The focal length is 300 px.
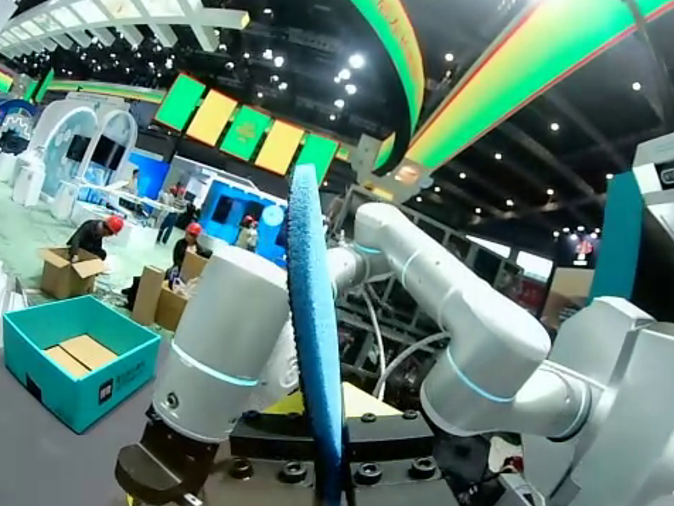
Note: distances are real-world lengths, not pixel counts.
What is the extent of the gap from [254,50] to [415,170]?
487.4 centimetres

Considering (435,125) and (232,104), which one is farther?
(232,104)

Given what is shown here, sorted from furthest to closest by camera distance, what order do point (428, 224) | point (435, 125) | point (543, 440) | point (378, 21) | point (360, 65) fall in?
point (435, 125) → point (360, 65) → point (378, 21) → point (428, 224) → point (543, 440)

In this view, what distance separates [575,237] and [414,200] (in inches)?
176.98

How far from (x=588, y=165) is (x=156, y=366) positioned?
729.6 centimetres

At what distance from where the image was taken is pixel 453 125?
5.124 metres

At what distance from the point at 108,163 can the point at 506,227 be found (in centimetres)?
928.6

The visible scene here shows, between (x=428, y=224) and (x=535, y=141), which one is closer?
(x=428, y=224)

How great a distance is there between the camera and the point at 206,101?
6480 millimetres

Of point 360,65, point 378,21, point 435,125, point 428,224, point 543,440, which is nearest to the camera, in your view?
point 543,440

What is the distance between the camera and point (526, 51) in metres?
2.716

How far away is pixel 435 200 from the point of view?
7403mm

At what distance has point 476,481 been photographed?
1.660 metres

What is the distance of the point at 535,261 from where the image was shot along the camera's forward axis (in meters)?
6.385

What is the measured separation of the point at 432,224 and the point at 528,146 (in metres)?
4.851

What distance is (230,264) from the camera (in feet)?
0.842

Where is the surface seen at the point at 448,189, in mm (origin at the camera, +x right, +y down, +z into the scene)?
(2876, -1698, 7342)

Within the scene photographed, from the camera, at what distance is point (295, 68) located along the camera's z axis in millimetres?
5679

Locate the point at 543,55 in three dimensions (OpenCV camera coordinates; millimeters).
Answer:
(2654, -2677, 2594)

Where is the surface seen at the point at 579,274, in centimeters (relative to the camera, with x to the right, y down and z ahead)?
(576.2, 38.1, 539.7)

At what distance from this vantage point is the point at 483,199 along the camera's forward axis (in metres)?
7.196

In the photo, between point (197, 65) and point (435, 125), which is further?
point (197, 65)

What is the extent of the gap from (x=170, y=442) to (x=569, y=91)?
586.6cm
